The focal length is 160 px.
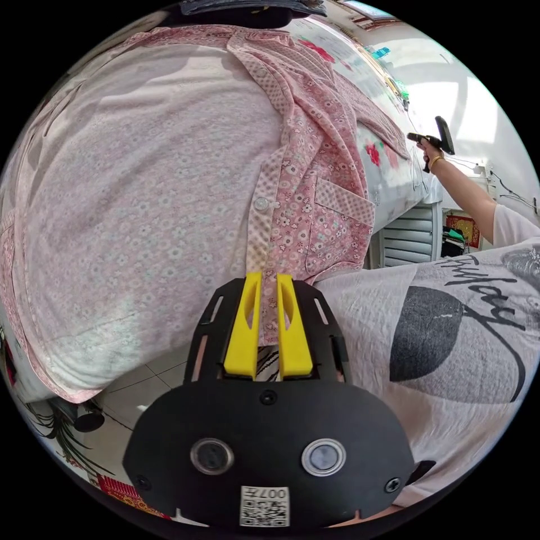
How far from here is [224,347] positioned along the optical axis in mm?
68

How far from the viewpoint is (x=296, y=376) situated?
0.06 metres

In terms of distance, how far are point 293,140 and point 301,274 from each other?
20.8cm

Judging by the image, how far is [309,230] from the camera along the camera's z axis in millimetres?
237

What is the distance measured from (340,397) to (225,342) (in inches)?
2.17

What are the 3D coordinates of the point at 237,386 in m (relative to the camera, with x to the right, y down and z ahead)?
(-0.013, 0.041, 0.049)

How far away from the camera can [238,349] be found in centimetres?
6.8

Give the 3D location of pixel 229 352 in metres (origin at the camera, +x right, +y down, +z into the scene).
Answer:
(-0.019, 0.036, 0.067)

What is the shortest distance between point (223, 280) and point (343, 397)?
19.6cm

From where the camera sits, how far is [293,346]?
0.233ft

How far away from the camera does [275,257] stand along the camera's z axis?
226 millimetres

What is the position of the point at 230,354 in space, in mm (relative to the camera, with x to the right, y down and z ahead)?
(-19, 36, 66)

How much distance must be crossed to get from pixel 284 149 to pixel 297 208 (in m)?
0.09

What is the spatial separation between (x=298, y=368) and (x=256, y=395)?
0.02 m

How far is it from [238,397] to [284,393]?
17mm

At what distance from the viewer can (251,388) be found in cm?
4.9

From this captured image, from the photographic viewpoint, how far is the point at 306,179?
0.741 feet

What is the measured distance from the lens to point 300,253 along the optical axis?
0.775 feet
